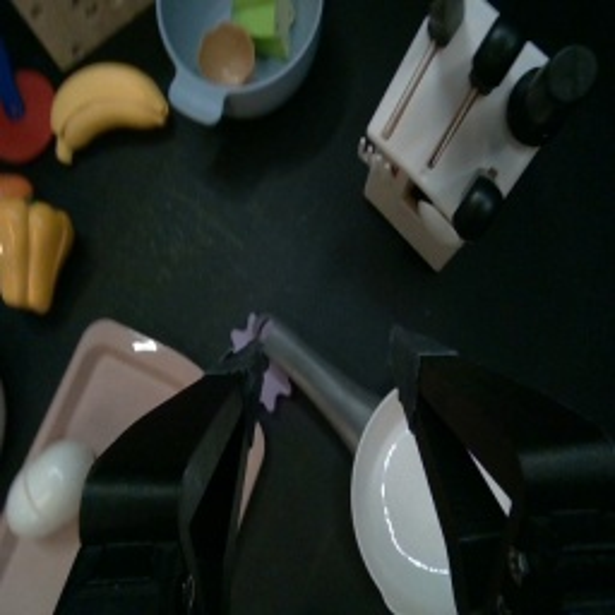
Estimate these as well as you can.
For the log: distance between the egg at pixel (44, 496) and the knife block at pixel (472, 126) (cm)?

29.9 cm

How far away from the viewer does the egg at pixel (44, 496) sit (cm)?

23.7 cm

Find the depth of the knife block at pixel (472, 126). Answer in cm.

18.4 cm

What's nearer the camera in this picture, pixel (544, 496) or pixel (171, 265)?

Pixel (544, 496)

Compared with pixel (255, 265), is pixel (190, 584) closer to the camera? Return a boolean.

True

Camera distance of pixel (503, 469) (cm)?

7.7 cm

depth of pixel (558, 217)
Answer in cm.

29.9 cm

